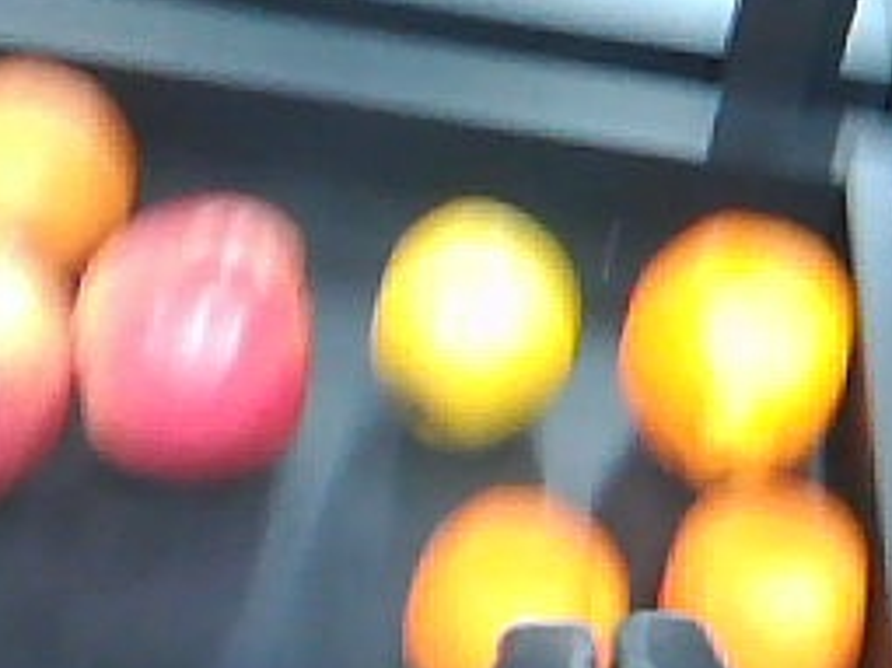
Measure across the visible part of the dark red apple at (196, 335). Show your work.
True span ≈ 8.4 cm
Opposite edges: (75, 335), (309, 335)
Apparent span = 309 − 75 = 234 px
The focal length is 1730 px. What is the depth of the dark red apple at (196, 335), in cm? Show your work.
Depth = focal length × true span / apparent span = 1730 × 8.4 / 234 = 62.1 cm
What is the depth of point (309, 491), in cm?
68.2
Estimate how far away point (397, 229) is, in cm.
83.2
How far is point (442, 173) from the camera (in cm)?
82.5
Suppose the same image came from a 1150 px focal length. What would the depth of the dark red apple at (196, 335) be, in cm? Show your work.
Depth = focal length × true span / apparent span = 1150 × 8.4 / 234 = 41.3 cm
